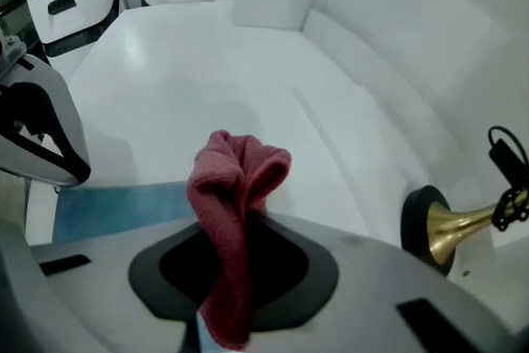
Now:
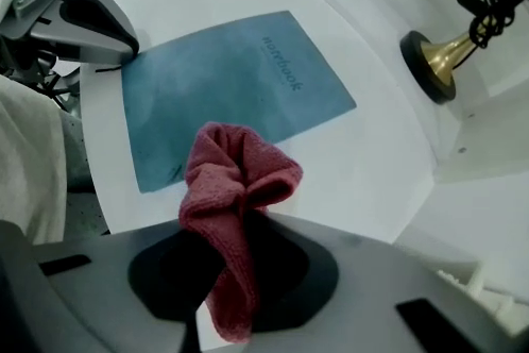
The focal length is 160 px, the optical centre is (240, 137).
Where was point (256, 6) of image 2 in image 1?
hidden
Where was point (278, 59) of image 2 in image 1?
hidden
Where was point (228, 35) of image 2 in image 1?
[177, 201]
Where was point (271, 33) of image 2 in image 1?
hidden
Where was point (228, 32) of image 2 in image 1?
[179, 195]
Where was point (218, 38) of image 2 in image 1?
[163, 202]
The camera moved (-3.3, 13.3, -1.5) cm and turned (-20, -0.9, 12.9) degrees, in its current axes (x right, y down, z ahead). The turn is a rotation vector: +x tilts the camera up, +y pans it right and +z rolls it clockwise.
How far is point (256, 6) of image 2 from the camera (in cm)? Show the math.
In image 1: hidden, so can't triangulate
Depth ~ 18.2 cm
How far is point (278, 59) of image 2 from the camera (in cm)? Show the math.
In image 1: hidden, so can't triangulate
Depth ~ 15.6 cm
